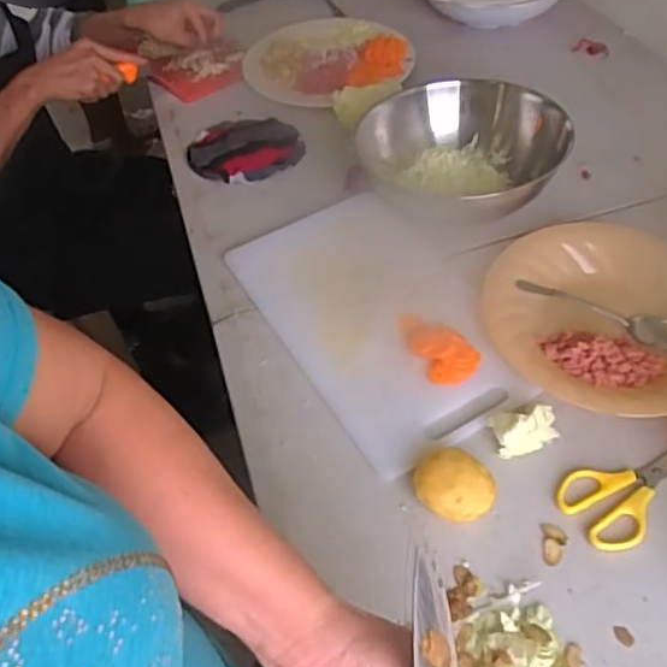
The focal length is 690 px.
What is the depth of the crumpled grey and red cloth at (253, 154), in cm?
94.9
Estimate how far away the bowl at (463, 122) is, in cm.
81.7
